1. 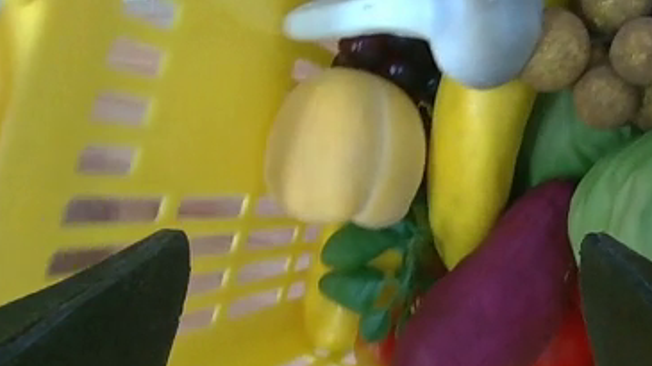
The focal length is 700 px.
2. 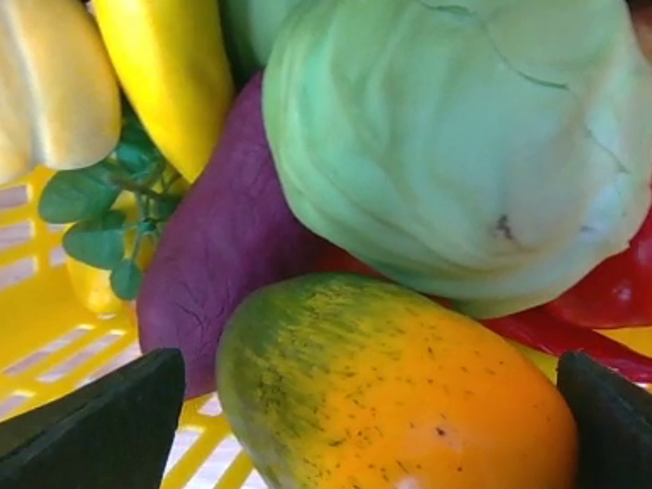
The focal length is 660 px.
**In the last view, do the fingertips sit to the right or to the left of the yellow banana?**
Right

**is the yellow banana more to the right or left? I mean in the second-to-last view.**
Right

